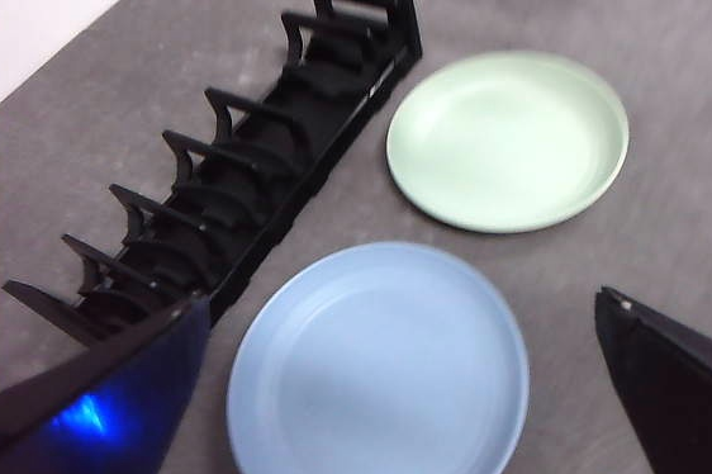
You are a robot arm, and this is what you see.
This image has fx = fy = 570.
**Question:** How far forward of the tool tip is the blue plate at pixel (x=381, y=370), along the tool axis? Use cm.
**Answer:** around 22.2cm

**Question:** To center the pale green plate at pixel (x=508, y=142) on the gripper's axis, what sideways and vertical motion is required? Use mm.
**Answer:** right: 93mm / down: 65mm

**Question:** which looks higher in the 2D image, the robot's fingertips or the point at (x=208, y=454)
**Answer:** the robot's fingertips

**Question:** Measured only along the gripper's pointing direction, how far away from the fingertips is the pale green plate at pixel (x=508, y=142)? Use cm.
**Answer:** around 38.0cm

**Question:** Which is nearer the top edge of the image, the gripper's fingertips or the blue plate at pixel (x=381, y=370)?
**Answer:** the gripper's fingertips

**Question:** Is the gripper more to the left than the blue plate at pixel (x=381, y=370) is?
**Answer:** no

